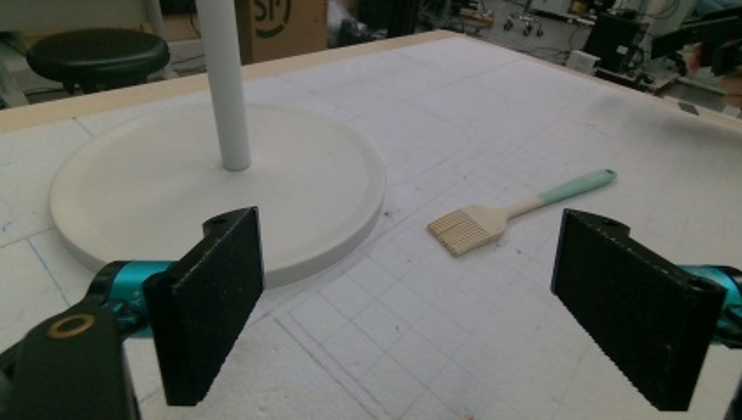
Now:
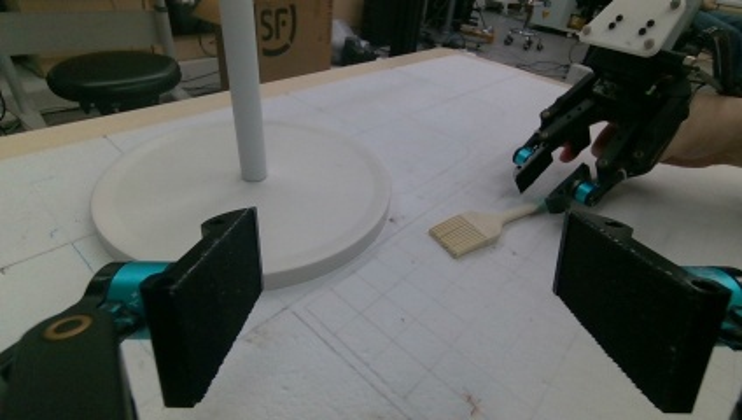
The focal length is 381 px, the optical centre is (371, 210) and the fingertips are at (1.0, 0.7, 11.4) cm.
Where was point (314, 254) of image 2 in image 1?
[300, 253]
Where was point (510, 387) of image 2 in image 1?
[516, 406]
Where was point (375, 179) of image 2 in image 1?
[369, 168]
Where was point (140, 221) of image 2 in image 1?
[106, 214]
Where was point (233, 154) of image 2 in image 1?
[213, 140]
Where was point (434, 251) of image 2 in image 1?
[433, 249]
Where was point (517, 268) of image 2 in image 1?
[522, 269]
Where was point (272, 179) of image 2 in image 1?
[256, 168]
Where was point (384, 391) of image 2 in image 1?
[375, 412]
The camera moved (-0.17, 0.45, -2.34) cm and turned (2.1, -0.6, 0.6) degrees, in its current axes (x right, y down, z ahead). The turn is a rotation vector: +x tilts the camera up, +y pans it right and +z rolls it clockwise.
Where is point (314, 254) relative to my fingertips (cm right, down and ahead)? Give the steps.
Match in image 1: (300, 253)
Lens distortion: small
Without the rotation = (300, 253) rotated by (-2.1, 0.6, -0.6) degrees = (304, 268)
Shift in y = 268 - 254 = 14 px
Pixels from centre = 268 - 210 = 58 px
Depth = (focal length · move down - pixels from centre · move ahead) / shift = (381 · 0.45 - 58 · (-2.34)) / 14 = (171.45 - (-135.72)) / 14 = 307.17 / 14 = 21.9 cm
Right of the camera = (x - centre x) · depth / focal length = (314 - 371) · 21.9 / 381 = -3.3 cm
Down from the camera = (y - centre y) · depth / focal length = (254 - 210) · 21.9 / 381 = 2.5 cm
Offset = (right, down, depth) - fingertips = (-3.3, 2.5, 21.9) - (1.0, 0.7, 11.4) = (-4.3, 1.8, 10.5) cm
Between the fingers? no
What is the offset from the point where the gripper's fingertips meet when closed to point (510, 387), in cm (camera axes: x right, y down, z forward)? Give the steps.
Match in image 1: (516, 406)
Lens distortion: small
Without the rotation = (516, 406) rotated by (-2.1, 0.6, -0.6) degrees = (526, 423)
Shift in y = 423 - 387 = 36 px
Pixels from centre = 423 - 210 = 213 px
Depth = (focal length · move down - pixels from centre · move ahead) / shift = (381 · 0.45 - 213 · (-2.34)) / 36 = (171.45 - (-498.42)) / 36 = 669.87 / 36 = 18.6 cm
Right of the camera = (x - centre x) · depth / focal length = (510 - 371) · 18.6 / 381 = 6.8 cm
Down from the camera = (y - centre y) · depth / focal length = (387 - 210) · 18.6 / 381 = 8.6 cm
Offset = (right, down, depth) - fingertips = (6.8, 8.6, 18.6) - (1.0, 0.7, 11.4) = (5.8, 7.9, 7.2) cm
Between the fingers? no
